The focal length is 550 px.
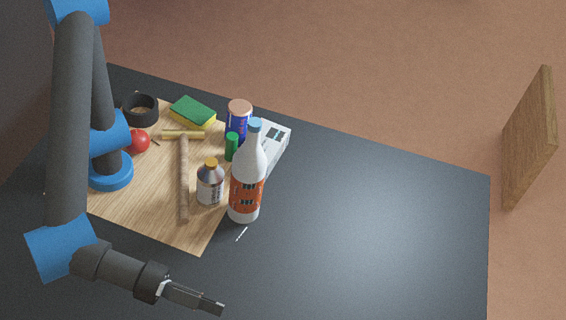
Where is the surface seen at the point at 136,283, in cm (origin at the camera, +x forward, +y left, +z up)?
(88.9, 23.8, -20.1)

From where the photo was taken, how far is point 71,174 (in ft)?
3.035

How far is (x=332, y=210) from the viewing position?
53.86 inches

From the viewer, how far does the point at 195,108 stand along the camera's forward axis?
1497mm

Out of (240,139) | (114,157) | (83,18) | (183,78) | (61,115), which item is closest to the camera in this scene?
(61,115)

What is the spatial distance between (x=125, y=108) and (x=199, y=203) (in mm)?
341

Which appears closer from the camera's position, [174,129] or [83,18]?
[83,18]

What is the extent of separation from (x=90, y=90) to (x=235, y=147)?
1.523ft

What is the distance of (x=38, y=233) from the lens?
88.2 centimetres

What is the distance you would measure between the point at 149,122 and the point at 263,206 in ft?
1.291

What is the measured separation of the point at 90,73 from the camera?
100.9 centimetres

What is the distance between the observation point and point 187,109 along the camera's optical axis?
1.489m

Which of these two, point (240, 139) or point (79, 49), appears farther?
point (240, 139)

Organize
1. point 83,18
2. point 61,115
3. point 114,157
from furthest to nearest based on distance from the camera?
point 114,157
point 83,18
point 61,115

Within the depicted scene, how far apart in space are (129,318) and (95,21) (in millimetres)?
593

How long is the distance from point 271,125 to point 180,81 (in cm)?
152.0

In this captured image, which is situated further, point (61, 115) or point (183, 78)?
point (183, 78)

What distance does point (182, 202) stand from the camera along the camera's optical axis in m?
1.291

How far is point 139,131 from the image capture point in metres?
1.376

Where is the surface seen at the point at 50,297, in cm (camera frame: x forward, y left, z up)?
(111.7, 47.6, -28.0)

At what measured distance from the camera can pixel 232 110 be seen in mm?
1383

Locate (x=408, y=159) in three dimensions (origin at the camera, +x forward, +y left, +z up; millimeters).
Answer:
(1525, -347, 2)

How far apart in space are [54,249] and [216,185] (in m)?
0.451
